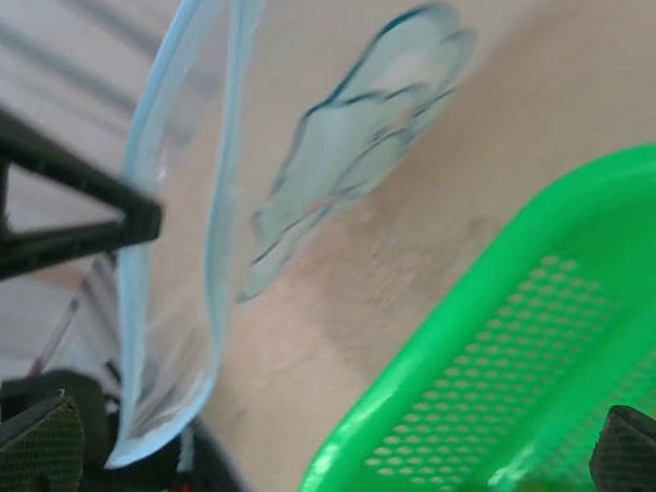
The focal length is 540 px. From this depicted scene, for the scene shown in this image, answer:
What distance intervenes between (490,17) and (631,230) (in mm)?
238

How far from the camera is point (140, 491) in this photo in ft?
1.397

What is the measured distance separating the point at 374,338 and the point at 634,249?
7.29 inches

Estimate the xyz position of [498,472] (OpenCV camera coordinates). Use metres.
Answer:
(0.092, 0.121, 0.288)

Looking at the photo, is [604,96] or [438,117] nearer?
[604,96]

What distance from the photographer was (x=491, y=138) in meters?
0.364

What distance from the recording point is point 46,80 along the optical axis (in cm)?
57.2

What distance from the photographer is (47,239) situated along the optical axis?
0.199 metres

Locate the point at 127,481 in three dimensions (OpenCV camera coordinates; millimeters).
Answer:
(-152, 179, 409)

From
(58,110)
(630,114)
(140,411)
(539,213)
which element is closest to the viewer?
(539,213)

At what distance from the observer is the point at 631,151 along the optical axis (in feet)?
0.687

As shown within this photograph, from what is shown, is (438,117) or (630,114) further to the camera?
(438,117)

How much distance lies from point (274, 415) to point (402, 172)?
0.682ft

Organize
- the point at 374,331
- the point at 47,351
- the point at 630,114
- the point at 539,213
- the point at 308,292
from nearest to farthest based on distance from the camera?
the point at 539,213
the point at 630,114
the point at 374,331
the point at 308,292
the point at 47,351

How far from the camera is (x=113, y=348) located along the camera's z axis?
591 millimetres

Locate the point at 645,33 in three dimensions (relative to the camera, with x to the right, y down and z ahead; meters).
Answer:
(0.189, -0.126, 0.317)

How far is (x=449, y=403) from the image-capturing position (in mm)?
254

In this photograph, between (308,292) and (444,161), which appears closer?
(444,161)

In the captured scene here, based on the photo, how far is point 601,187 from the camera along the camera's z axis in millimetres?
215

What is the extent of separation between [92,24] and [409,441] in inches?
21.25

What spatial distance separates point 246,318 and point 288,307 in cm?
4.8

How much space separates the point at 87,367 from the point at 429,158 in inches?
18.07

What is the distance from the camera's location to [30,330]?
68.4cm
